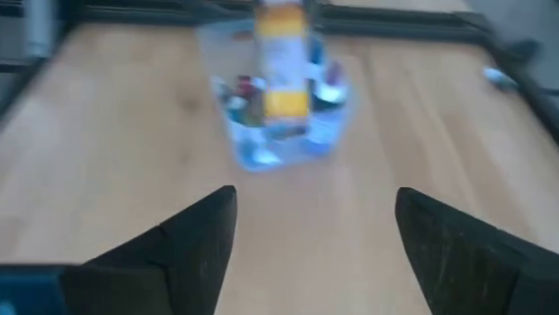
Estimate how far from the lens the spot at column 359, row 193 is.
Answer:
~355 millimetres
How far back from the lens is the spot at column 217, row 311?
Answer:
~274 millimetres
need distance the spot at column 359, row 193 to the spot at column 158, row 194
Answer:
~219 millimetres
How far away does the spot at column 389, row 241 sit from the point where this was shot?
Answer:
~321 millimetres
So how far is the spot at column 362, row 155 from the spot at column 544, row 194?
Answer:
~218 millimetres
